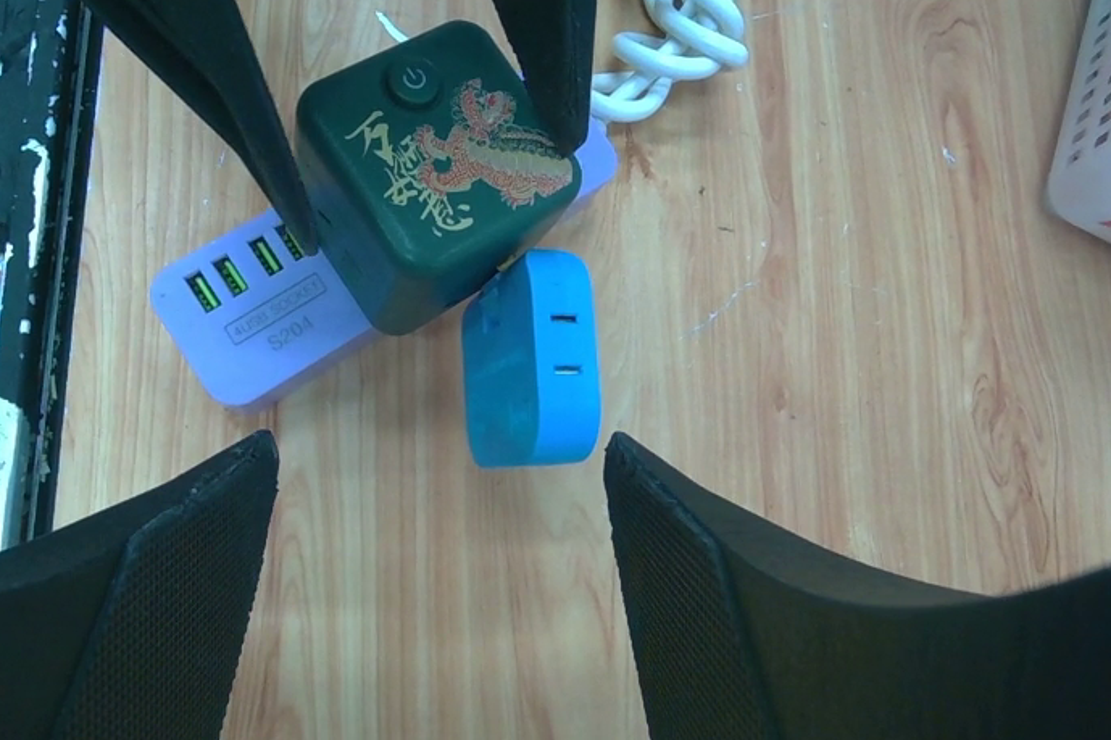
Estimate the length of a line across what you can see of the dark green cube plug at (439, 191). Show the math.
Real span ≈ 6.0 cm
Endpoints: (354, 65), (494, 272)
Apparent span = √((494 − 354)² + (272 − 65)²) = 250 px
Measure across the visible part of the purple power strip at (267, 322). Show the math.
Real span ≈ 5.1 cm
Endpoints: (215, 240), (305, 382)
Apparent span = √((305 − 215)² + (382 − 240)²) = 168 px
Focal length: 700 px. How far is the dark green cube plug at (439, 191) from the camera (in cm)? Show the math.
Depth = focal length × real span ÷ apparent span = 700 × 6.0 ÷ 250 = 16.8 cm
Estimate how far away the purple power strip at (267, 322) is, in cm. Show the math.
Depth = focal length × real span ÷ apparent span = 700 × 5.1 ÷ 168 = 21.2 cm
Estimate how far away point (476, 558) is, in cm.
24.3
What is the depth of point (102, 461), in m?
0.225
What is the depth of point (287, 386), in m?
0.218
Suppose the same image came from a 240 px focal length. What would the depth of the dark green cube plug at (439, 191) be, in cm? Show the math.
Depth = focal length × real span ÷ apparent span = 240 × 6.0 ÷ 250 = 5.8 cm
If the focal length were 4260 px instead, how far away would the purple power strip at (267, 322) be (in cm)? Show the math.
Depth = focal length × real span ÷ apparent span = 4260 × 5.1 ÷ 168 = 129.3 cm
